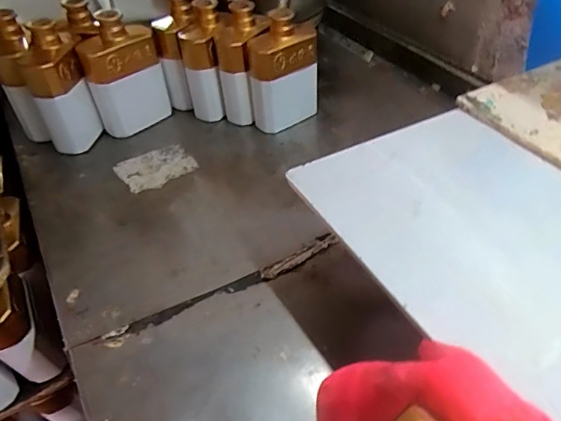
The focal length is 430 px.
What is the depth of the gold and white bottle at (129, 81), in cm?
67.2
